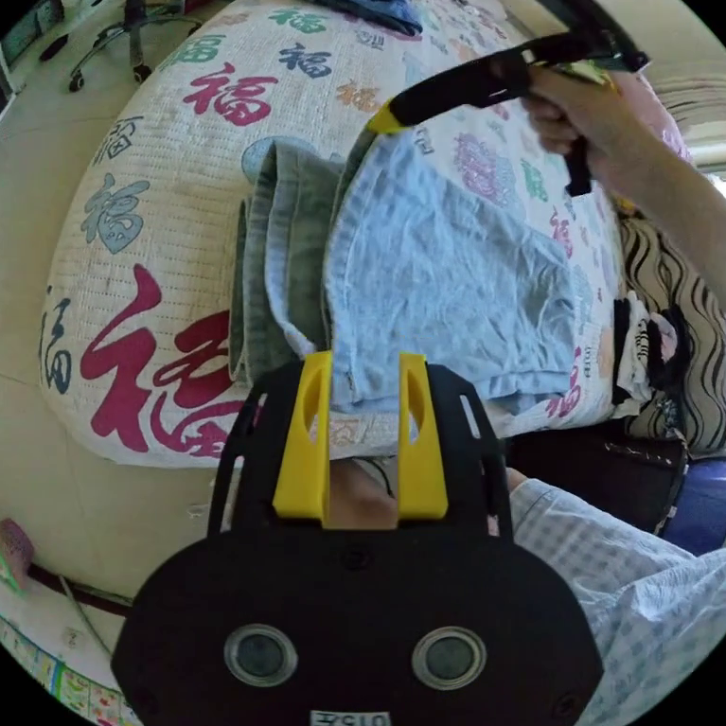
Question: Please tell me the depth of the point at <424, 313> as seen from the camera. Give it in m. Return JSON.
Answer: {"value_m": 0.241}

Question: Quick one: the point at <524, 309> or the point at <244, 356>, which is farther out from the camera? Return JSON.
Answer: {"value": "point at <524, 309>"}

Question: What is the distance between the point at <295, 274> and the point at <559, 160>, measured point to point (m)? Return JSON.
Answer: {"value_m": 0.810}

